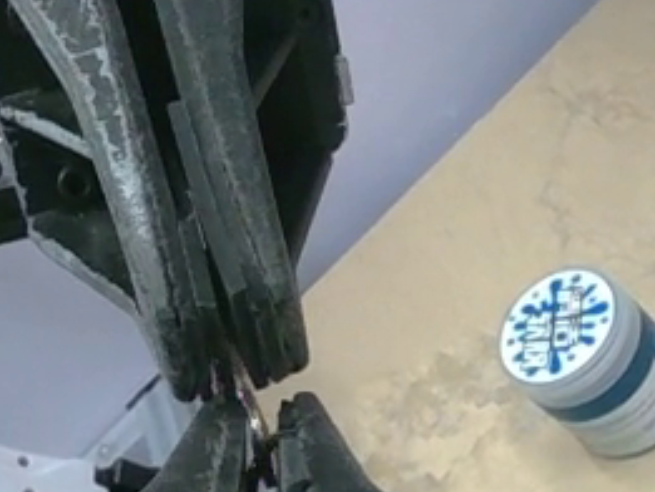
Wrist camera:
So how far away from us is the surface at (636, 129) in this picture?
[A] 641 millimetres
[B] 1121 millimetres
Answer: A
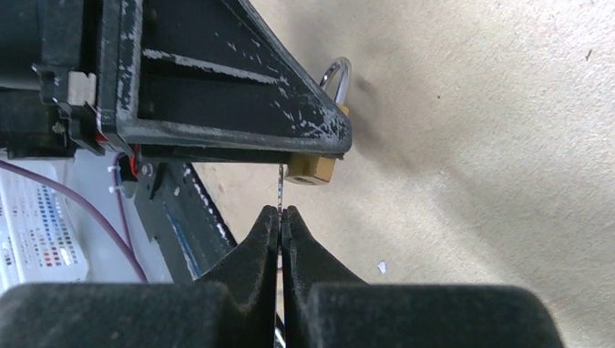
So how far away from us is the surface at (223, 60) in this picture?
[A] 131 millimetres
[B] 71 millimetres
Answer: A
